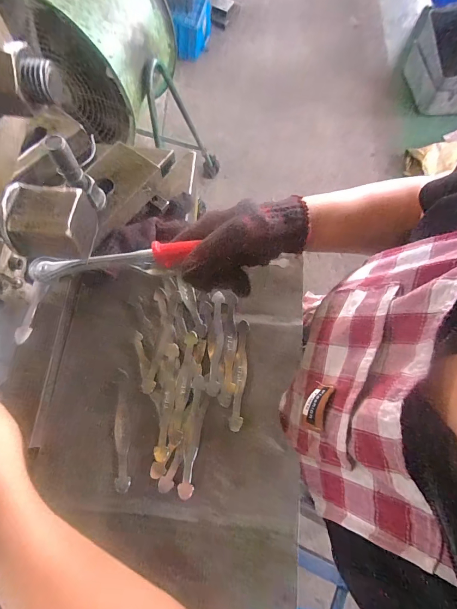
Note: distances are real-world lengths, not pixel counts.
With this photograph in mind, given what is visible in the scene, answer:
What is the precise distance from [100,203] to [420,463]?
0.451 meters

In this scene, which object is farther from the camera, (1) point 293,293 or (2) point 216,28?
(2) point 216,28

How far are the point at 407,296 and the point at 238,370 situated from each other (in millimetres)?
242

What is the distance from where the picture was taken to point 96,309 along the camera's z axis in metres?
0.462

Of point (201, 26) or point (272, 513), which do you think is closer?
point (272, 513)

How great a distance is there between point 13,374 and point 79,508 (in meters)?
0.184

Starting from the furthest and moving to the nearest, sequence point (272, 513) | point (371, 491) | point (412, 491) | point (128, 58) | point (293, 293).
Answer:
point (128, 58) > point (293, 293) > point (272, 513) > point (371, 491) > point (412, 491)

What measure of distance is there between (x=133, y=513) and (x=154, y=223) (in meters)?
0.394

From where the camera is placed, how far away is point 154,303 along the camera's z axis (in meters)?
0.475

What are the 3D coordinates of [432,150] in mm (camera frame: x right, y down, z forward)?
(1009, -758, 1664)

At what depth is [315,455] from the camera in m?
0.274

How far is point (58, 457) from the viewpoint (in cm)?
39.3

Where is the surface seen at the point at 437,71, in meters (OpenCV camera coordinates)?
(1.047, -1.168, 1.711)

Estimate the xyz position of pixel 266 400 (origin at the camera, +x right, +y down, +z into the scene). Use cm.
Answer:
(4.8, 12.5, 41.6)

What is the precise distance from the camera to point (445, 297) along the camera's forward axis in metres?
0.225

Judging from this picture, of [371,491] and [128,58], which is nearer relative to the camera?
[371,491]

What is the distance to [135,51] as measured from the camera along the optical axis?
879mm

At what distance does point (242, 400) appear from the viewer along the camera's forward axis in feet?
1.376

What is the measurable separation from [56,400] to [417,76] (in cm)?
220.0

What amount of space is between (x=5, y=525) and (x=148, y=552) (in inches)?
8.79

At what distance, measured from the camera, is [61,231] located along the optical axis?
0.527 feet

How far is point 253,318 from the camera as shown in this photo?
0.466m

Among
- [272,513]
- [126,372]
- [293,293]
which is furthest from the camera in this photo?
[293,293]
